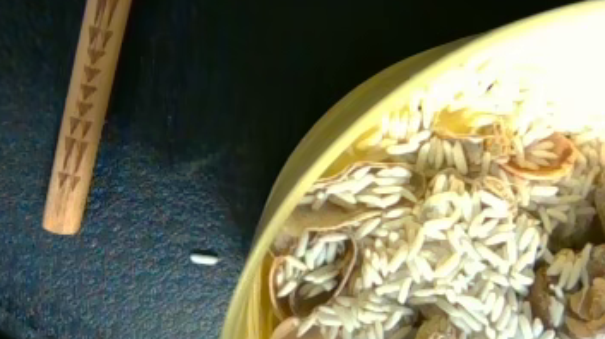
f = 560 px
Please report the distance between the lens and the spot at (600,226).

It's 121mm away.

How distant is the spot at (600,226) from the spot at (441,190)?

It's about 39mm.

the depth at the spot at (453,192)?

109mm, roughly.

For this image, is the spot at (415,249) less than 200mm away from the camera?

Yep.

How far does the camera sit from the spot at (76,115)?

That's 109mm.

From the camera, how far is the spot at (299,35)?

Depth: 116mm.

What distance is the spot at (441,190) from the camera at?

Approximately 109mm.

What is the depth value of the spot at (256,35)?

Roughly 114mm.

